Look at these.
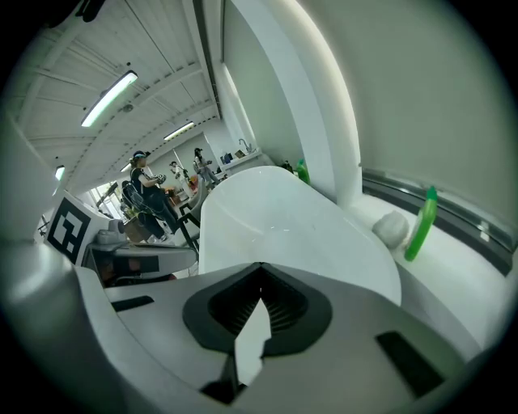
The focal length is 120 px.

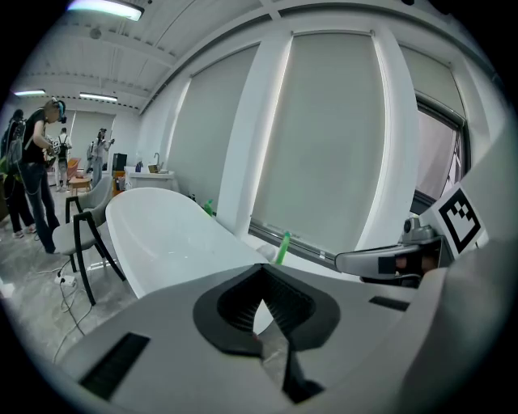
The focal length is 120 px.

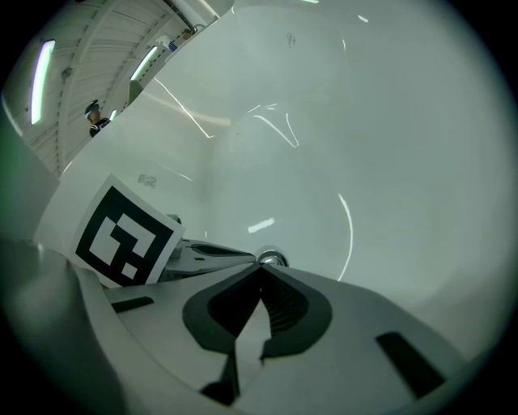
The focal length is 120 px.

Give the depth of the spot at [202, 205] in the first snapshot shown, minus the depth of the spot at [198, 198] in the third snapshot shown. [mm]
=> 483 millimetres
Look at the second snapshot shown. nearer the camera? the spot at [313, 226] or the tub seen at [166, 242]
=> the spot at [313, 226]
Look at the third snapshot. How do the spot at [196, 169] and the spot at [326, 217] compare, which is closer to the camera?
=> the spot at [326, 217]
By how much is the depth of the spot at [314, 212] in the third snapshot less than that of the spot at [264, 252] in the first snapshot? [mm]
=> 656 millimetres
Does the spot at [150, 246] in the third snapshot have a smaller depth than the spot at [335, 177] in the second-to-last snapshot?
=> yes
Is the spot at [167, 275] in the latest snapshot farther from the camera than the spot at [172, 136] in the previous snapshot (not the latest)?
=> no
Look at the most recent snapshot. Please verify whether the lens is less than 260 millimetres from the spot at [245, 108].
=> no
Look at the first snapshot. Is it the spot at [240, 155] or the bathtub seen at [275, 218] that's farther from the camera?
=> the spot at [240, 155]
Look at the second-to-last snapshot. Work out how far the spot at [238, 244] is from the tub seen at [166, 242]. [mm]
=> 666 millimetres
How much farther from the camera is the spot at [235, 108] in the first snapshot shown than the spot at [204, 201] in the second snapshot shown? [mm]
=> 363 millimetres
